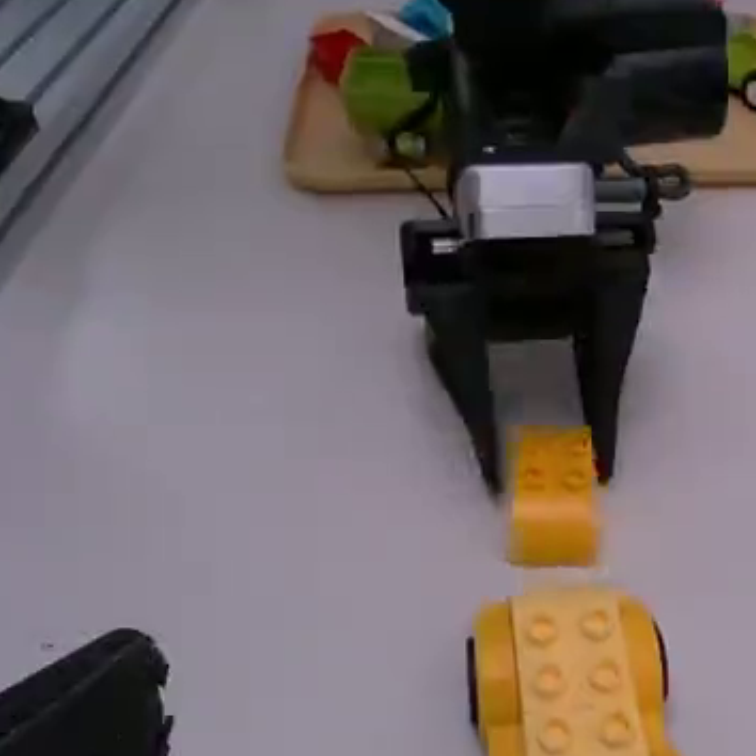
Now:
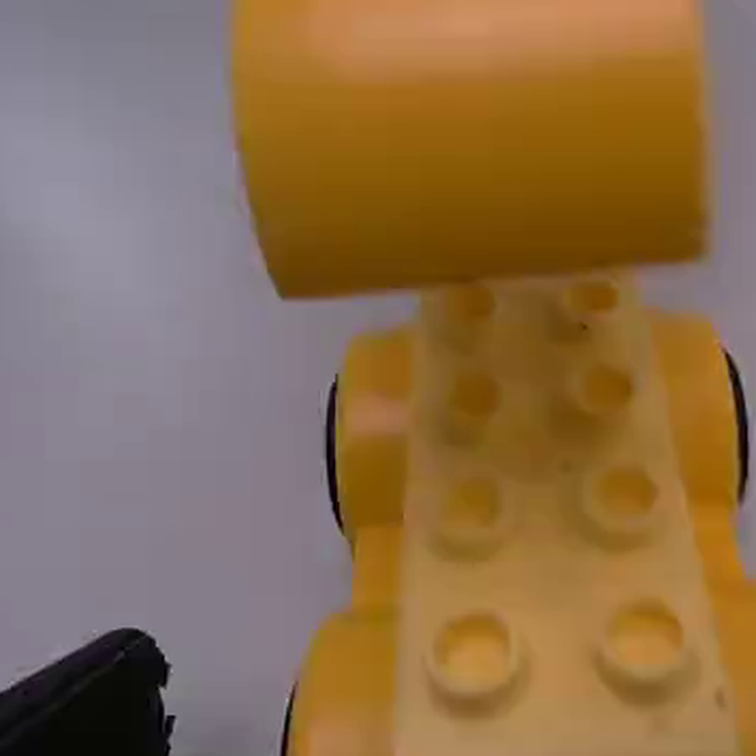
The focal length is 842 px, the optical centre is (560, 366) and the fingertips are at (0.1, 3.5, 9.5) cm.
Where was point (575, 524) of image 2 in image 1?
[597, 738]
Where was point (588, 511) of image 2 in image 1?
[602, 733]
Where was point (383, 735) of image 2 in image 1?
out of view
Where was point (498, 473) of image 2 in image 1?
[565, 716]
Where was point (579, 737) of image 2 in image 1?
out of view
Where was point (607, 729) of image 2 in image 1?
out of view
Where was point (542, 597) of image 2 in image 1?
out of view
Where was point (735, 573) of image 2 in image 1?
[661, 747]
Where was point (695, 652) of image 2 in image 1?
out of view
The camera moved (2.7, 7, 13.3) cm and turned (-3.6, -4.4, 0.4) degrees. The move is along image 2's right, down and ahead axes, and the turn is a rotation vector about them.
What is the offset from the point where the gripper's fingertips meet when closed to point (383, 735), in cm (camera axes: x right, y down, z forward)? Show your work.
Same point in image 1: out of view, so can't triangulate
Estimated depth ≈ 8.0 cm
Right of the camera = (x - centre x) · depth / focal length = (383 - 560) · 8.0 / 842 = -1.7 cm
Down from the camera = (y - centre y) · depth / focal length = (735 - 366) · 8.0 / 842 = 3.5 cm
Offset = (right, down, depth) - fingertips = (-1.7, 3.5, 8.0) - (0.1, 3.5, 9.5) = (-1.8, 0.0, -1.5) cm
Between the fingers? yes
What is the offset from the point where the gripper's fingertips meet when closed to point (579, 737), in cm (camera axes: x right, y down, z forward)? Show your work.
Same point in image 1: out of view, so can't triangulate
Estimated depth ≈ 7.7 cm
Right of the camera = (x - centre x) · depth / focal length = (579 - 560) · 7.7 / 842 = 0.2 cm
Down from the camera = (y - centre y) · depth / focal length = (737 - 366) · 7.7 / 842 = 3.4 cm
Offset = (right, down, depth) - fingertips = (0.2, 3.4, 7.7) - (0.1, 3.5, 9.5) = (0.1, -0.1, -1.8) cm
Between the fingers? yes
